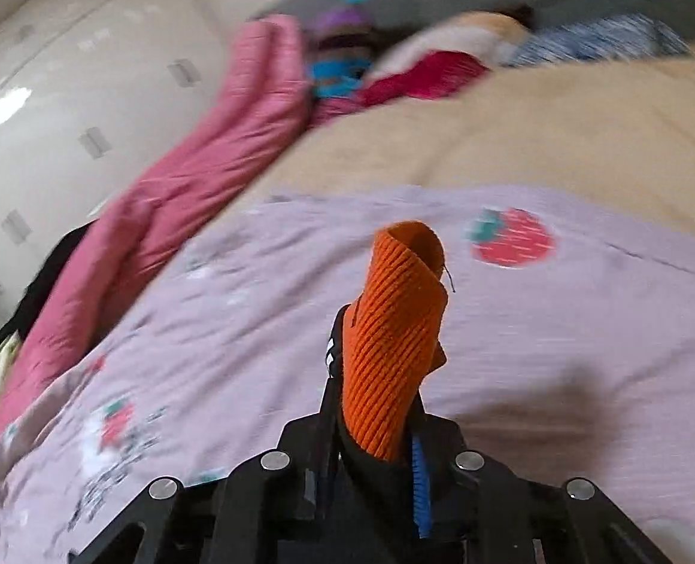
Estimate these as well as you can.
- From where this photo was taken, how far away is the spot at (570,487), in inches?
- 2.4 inches.
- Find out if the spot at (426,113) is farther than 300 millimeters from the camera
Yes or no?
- Yes.
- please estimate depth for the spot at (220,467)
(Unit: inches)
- 9.4 inches.
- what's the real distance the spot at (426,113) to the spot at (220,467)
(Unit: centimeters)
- 63.8 centimeters.
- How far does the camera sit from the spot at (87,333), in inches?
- 27.2 inches.
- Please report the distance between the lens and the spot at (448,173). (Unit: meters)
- 0.389 meters.
